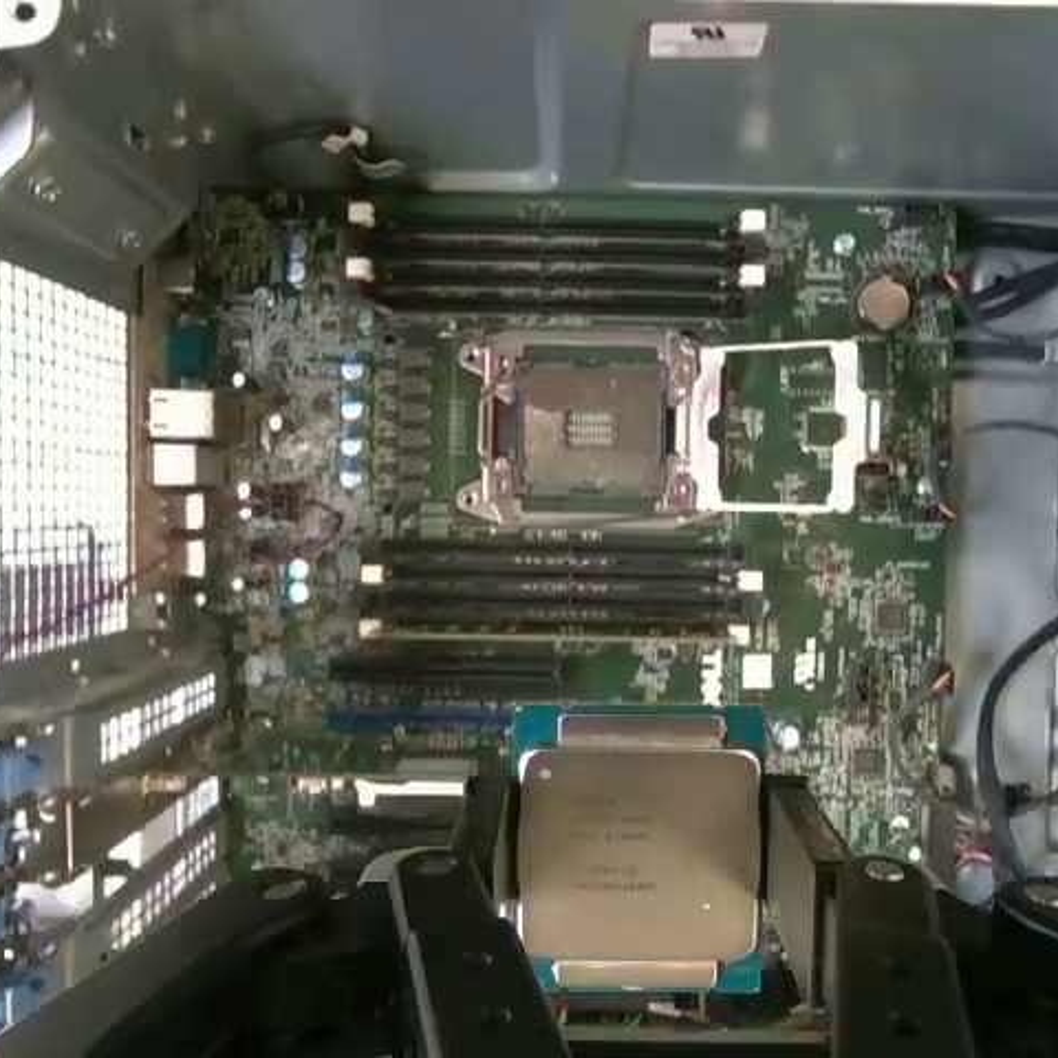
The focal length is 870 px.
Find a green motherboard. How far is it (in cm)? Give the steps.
Location: (571, 450)
Edges: (236, 529), (942, 529)
Apparent size = 942 − 236 = 706 px
Real size ≈ 27.9 cm
Depth = focal length × real size / apparent size = 870 × 27.9 / 706 = 34.4 cm
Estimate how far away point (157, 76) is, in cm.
24.3
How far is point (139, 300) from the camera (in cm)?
30.7
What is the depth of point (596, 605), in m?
0.34
